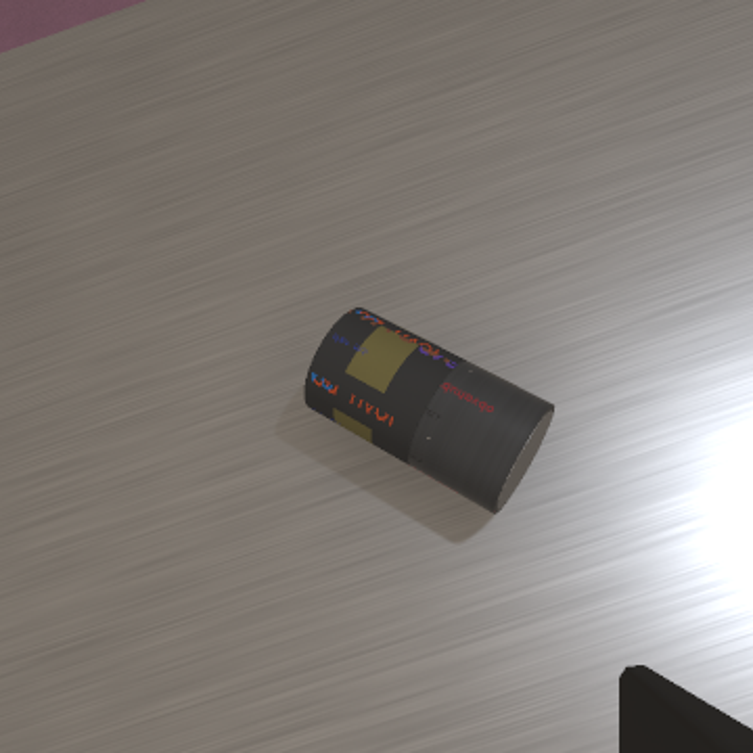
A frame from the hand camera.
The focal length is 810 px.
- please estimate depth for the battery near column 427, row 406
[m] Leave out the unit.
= 0.209
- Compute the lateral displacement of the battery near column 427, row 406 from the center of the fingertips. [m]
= 0.044 to the right
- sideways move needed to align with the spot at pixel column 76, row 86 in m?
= 0.077 to the left
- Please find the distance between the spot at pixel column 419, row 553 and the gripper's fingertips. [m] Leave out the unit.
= 0.124
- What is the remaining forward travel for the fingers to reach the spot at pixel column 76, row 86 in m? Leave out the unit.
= 0.225
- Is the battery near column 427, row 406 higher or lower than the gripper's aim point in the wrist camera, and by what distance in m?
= 0.038 up
